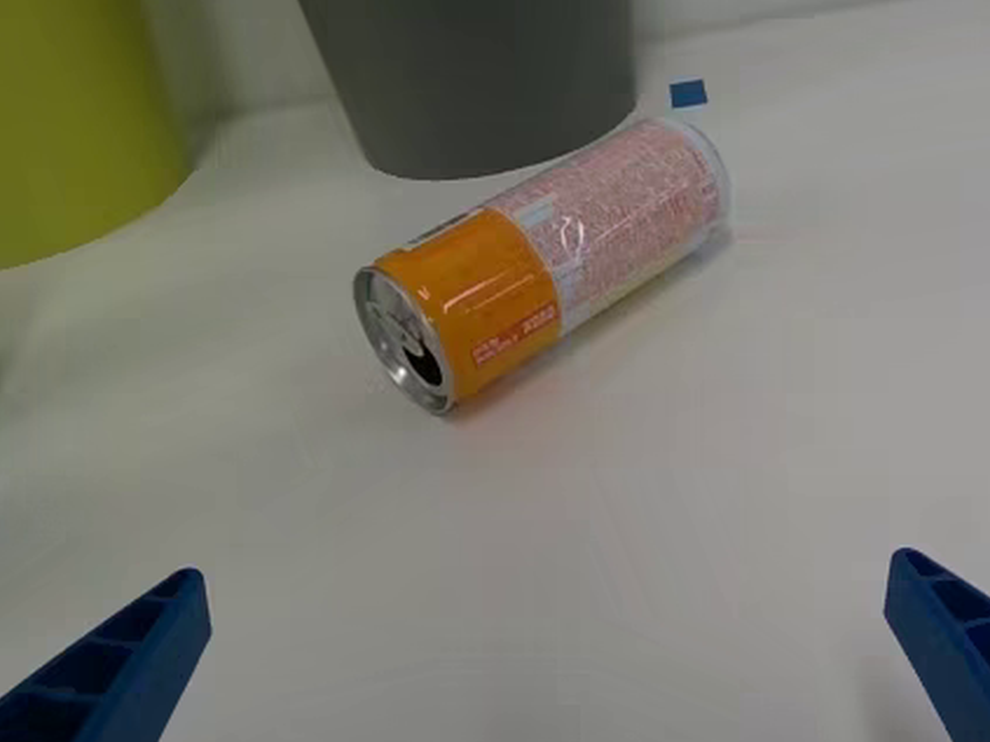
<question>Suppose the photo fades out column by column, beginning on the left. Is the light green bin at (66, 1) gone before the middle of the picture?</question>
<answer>yes</answer>
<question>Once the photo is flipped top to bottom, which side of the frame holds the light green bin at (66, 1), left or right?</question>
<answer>left</answer>
